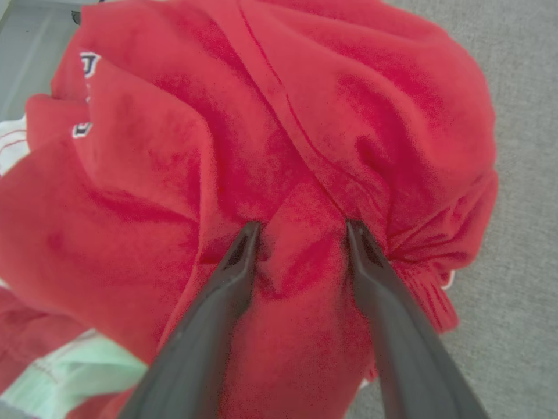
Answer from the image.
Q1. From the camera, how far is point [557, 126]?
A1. around 0.10 m

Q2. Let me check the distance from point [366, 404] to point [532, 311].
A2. around 0.07 m

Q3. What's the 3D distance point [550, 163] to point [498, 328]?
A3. around 0.07 m

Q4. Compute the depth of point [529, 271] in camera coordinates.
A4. around 0.09 m

